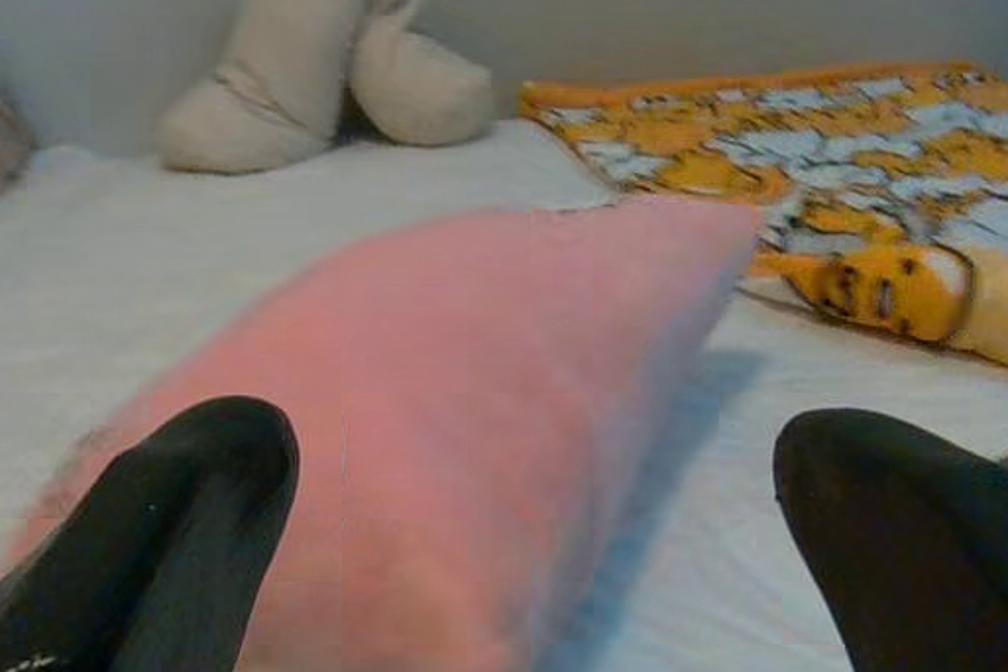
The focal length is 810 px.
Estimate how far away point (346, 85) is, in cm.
111.3
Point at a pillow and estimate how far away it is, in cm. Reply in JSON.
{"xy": [474, 372], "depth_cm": 30.2}
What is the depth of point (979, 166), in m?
0.893
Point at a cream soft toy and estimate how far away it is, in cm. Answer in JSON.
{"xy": [331, 8], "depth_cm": 104.3}
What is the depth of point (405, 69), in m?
1.075
